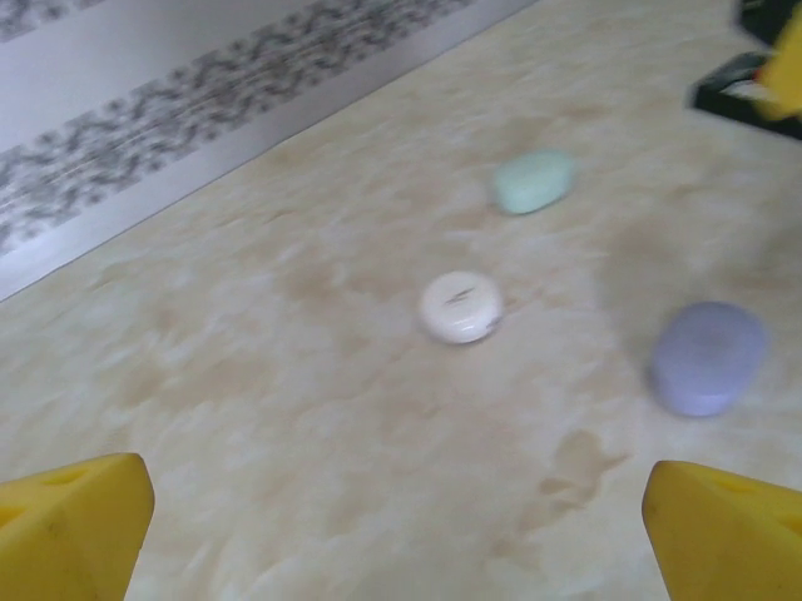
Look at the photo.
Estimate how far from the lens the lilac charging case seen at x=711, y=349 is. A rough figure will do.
The camera is 22 centimeters from the lilac charging case seen at x=711, y=349.
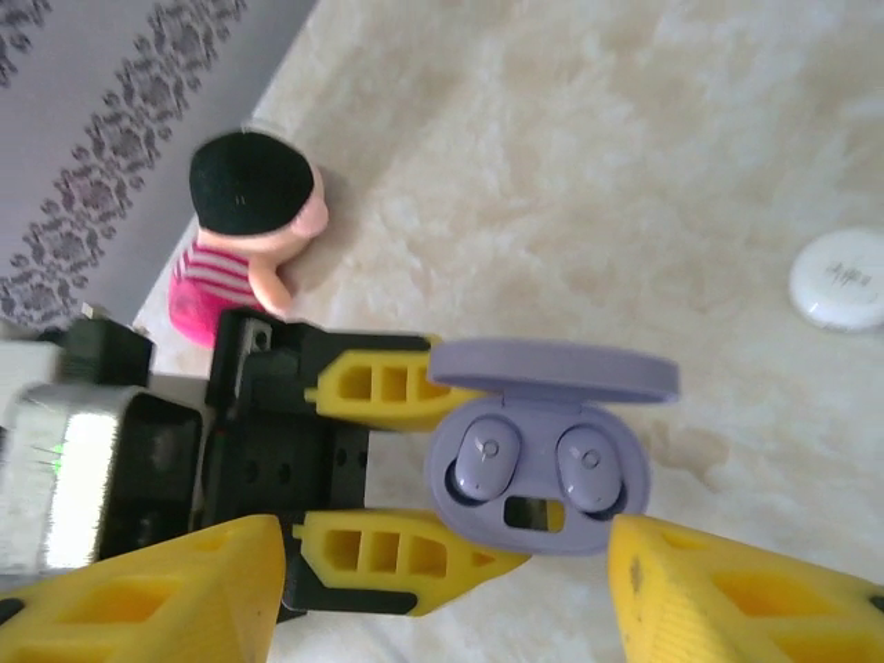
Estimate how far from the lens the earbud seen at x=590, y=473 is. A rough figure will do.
The camera is 13 centimeters from the earbud seen at x=590, y=473.
